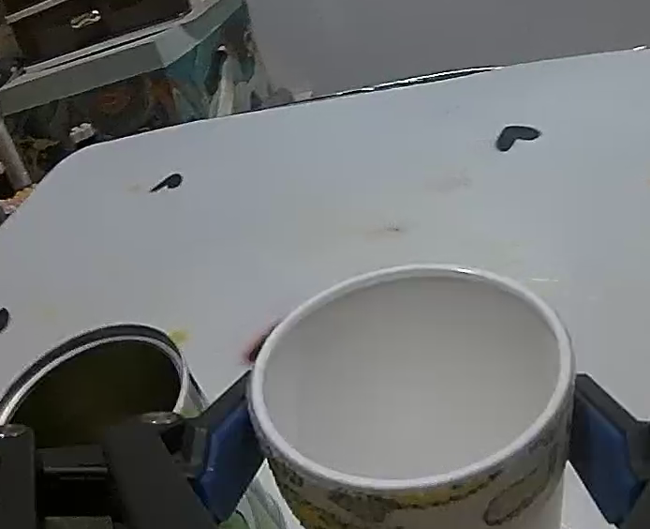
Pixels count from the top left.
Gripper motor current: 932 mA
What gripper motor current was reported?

932 mA

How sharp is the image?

Somewhat soft and grainy

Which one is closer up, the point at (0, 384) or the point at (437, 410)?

the point at (437, 410)

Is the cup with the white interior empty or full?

It looks empty.

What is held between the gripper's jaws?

The gripper is holding a white cup with a patterned outside.

